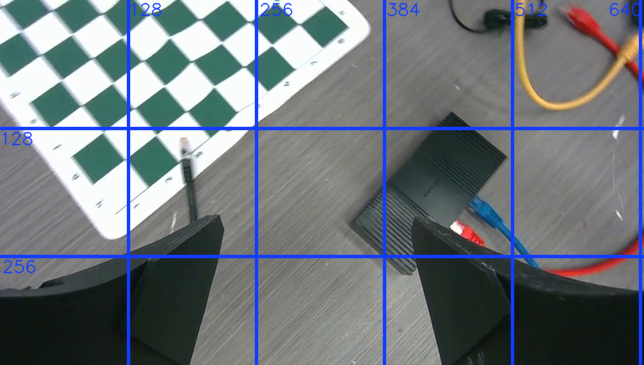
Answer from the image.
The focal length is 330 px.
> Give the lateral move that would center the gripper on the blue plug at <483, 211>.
That's 0.147 m to the right.
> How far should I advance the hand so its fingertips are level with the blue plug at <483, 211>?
That'd be 0.085 m.
